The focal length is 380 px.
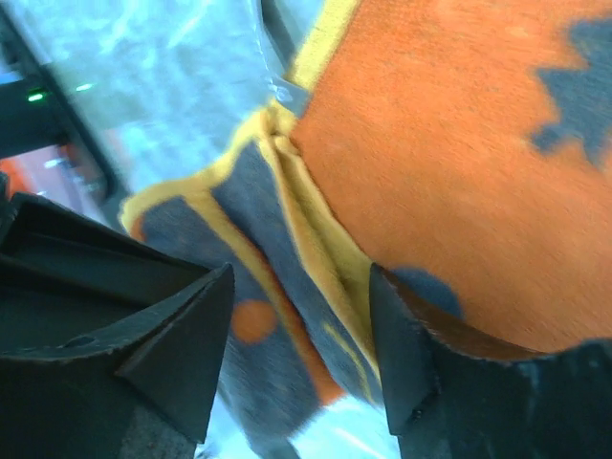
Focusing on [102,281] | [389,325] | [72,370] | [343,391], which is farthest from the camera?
[343,391]

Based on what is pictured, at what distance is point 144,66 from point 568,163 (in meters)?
0.216

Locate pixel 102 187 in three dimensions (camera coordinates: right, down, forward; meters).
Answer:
(-0.206, -0.039, 0.364)

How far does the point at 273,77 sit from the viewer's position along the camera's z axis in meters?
0.140

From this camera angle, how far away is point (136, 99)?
24.2 centimetres

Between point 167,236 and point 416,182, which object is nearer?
point 416,182

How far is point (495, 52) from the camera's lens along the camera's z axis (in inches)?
3.43

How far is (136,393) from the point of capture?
70 millimetres

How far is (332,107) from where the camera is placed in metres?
0.126

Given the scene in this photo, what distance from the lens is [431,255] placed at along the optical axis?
0.398ft

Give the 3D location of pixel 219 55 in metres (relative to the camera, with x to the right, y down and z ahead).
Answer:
(-0.041, -0.074, 0.162)

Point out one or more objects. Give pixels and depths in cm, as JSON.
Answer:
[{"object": "towel", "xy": [459, 172], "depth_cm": 10.5}]

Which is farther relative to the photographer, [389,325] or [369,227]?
[369,227]

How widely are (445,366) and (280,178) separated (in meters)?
0.096

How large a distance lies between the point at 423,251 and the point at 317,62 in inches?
2.76

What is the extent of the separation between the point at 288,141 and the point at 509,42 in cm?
8.0

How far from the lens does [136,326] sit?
8.7 centimetres

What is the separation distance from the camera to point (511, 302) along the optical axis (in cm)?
10.8
